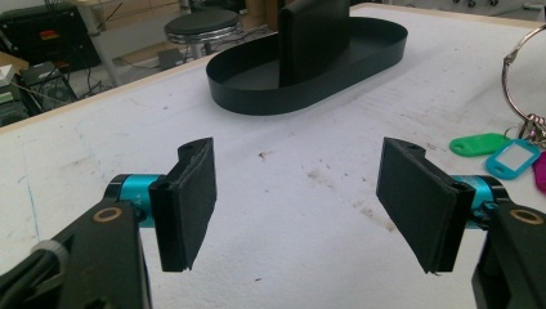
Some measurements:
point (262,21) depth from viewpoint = 260 cm
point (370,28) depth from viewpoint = 44 cm
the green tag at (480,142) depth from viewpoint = 23 cm
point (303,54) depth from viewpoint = 30 cm
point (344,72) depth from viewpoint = 31 cm
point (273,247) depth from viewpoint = 17 cm
